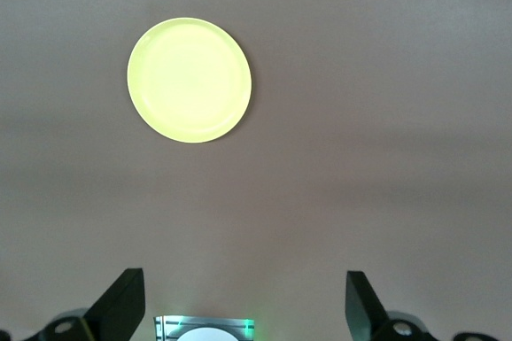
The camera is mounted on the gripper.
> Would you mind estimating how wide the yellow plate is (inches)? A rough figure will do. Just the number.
7
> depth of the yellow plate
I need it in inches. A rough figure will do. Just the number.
21
